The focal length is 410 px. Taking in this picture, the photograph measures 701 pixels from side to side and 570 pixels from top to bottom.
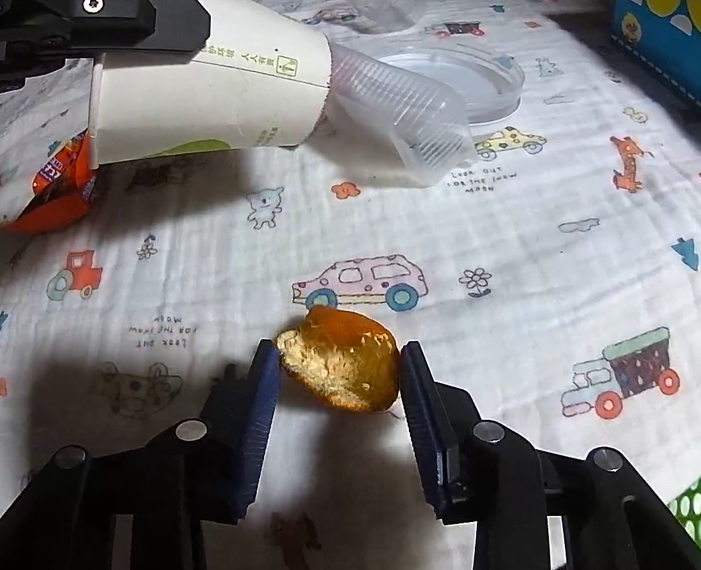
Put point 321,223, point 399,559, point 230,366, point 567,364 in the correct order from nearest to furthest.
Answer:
point 399,559
point 567,364
point 230,366
point 321,223

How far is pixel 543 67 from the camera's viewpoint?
24.1 centimetres

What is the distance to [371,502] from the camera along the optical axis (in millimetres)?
123

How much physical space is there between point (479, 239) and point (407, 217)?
0.035 metres

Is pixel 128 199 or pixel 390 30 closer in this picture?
pixel 128 199

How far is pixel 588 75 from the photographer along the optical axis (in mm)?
233

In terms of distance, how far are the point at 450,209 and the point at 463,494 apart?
141 millimetres

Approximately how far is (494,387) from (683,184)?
0.166m

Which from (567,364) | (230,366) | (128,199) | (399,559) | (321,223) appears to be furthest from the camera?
(128,199)

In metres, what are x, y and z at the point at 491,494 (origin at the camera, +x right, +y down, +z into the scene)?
(0.026, 0.038, 0.065)

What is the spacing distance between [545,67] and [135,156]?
0.887ft

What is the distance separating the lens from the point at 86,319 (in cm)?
18.1

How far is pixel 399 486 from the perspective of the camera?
125mm

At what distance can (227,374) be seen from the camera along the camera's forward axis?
0.514ft

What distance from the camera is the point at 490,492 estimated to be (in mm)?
66

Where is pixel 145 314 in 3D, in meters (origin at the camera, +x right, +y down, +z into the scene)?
(-0.097, 0.016, 0.178)

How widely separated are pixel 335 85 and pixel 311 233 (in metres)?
0.075

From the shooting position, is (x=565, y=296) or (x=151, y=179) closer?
(x=565, y=296)

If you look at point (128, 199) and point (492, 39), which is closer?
point (128, 199)

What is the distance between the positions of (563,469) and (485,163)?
0.536 ft

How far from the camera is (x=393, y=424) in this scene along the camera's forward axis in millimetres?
136

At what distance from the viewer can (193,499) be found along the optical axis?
66 mm

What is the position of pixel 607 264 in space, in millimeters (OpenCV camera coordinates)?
(114, -7, 156)
